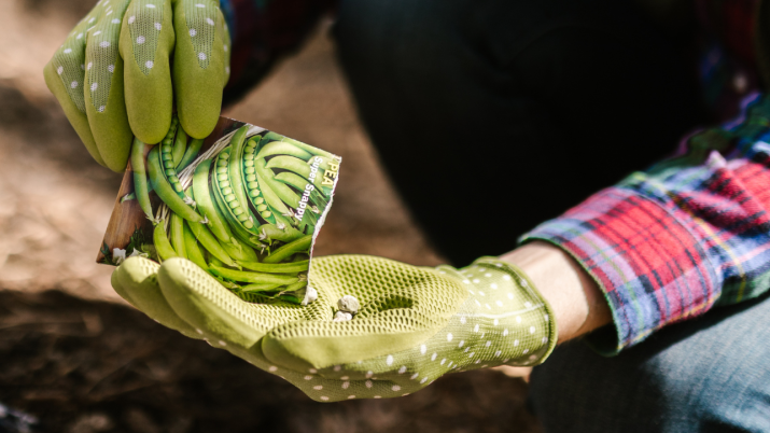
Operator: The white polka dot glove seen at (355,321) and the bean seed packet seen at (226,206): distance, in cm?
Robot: Approx. 8.7 centimeters
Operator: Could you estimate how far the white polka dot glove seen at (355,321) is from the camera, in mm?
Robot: Approx. 456 millimeters
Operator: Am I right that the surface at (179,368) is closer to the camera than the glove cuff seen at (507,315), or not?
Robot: No
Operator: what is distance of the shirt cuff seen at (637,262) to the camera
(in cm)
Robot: Approx. 50.3 centimeters
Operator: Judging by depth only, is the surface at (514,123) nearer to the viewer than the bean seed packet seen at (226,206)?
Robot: No
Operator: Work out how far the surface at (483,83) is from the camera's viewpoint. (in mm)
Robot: Approx. 730 millimeters
